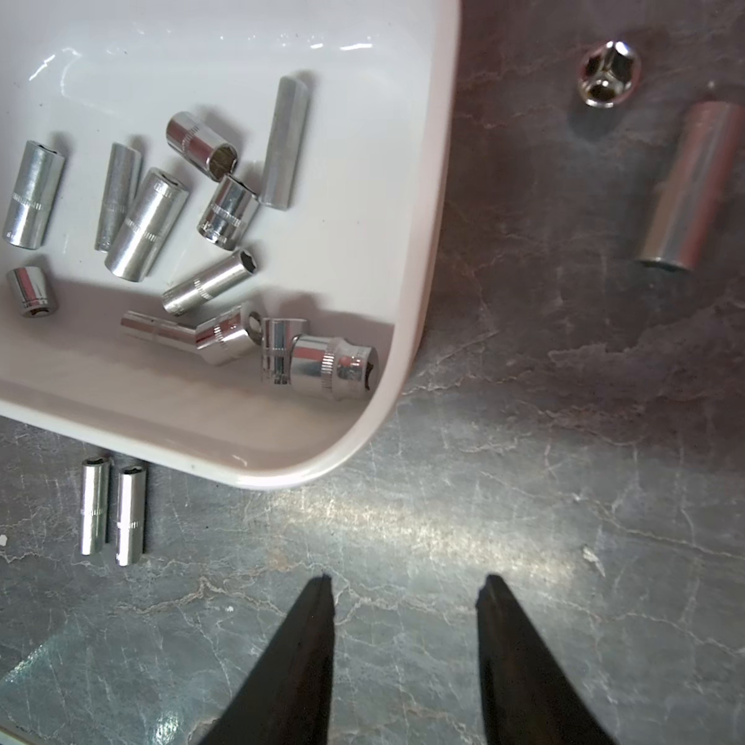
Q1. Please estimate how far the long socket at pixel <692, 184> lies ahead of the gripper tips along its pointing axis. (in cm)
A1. approximately 7.8 centimeters

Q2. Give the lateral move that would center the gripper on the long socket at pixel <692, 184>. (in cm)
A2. right by 9.0 centimeters

